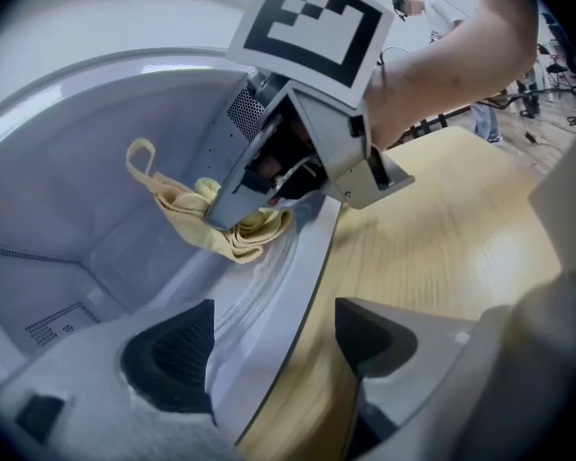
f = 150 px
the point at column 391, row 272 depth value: 10.8 centimetres
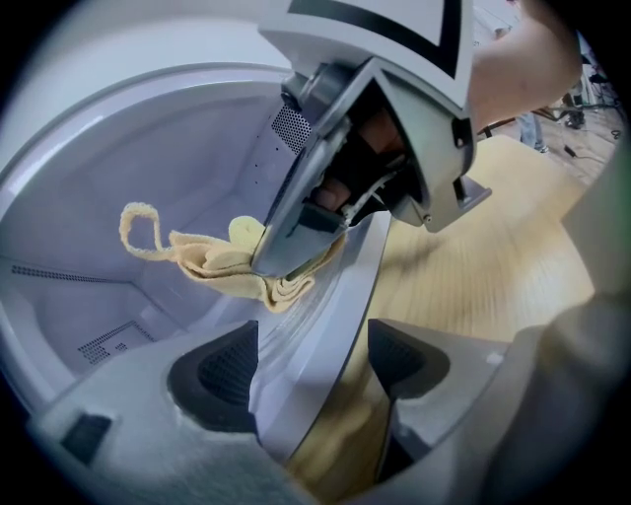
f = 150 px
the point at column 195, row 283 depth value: 25.2 centimetres
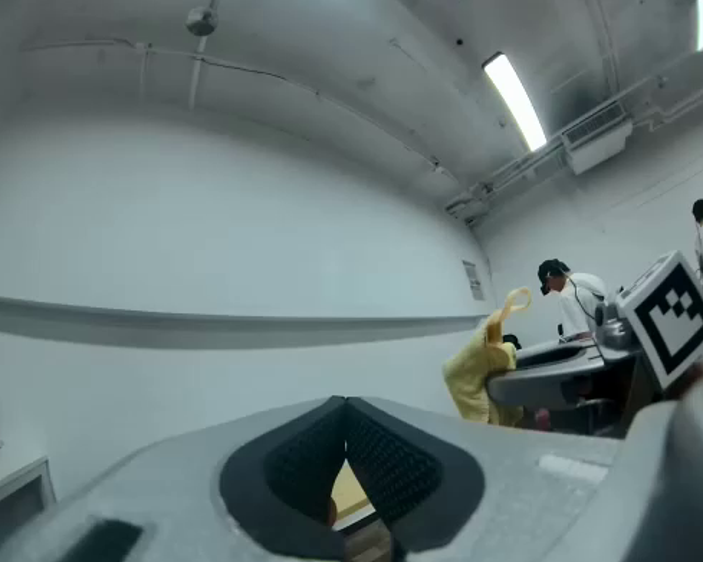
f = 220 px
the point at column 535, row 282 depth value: 270.3 centimetres
